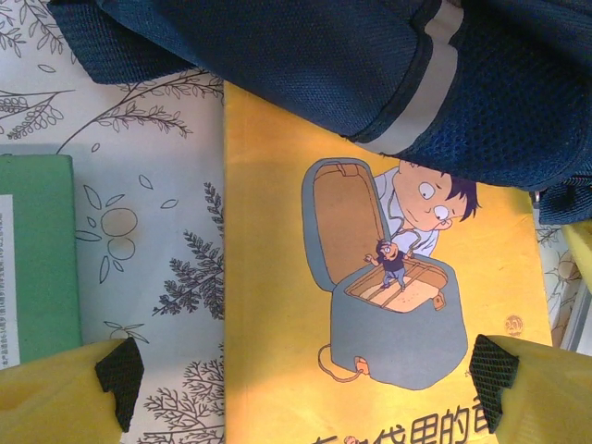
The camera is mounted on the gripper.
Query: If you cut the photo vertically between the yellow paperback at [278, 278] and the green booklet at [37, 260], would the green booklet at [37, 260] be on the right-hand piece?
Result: No.
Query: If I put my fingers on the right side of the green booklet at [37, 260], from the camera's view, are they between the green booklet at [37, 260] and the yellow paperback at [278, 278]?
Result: Yes.
